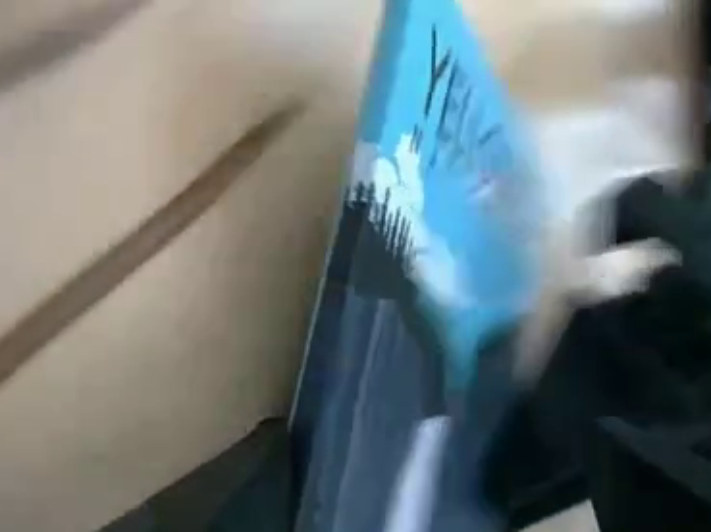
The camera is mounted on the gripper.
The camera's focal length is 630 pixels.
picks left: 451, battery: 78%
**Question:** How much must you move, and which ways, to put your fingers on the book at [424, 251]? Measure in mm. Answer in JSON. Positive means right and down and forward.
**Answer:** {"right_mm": -3, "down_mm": -31, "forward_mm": 21}

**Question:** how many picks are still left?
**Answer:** There are 451 picks left.

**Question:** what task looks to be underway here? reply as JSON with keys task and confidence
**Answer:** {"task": "possibly handling or moving a flat printed item", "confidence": "low"}

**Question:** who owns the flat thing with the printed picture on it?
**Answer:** can't tell from the photo

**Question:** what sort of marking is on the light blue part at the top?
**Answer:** thin dark strokes, like lettering

